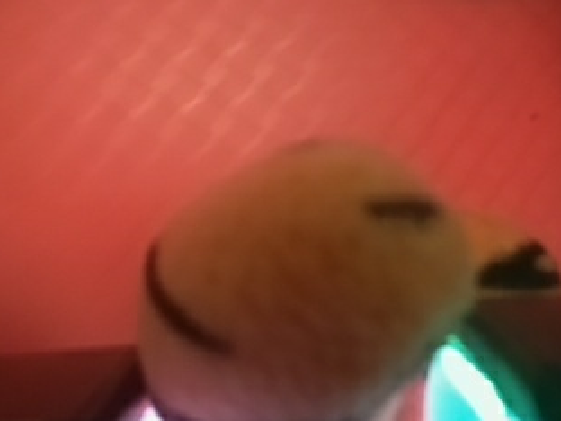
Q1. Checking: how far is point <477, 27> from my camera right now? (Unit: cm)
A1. 15.1 centimetres

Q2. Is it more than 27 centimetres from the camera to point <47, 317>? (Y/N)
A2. N

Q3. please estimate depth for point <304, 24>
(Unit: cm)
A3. 14.4 centimetres

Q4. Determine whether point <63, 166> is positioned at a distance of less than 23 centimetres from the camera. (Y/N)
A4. Y

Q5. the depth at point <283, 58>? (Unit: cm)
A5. 14.4 centimetres

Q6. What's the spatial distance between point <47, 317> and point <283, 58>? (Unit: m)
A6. 0.082 metres

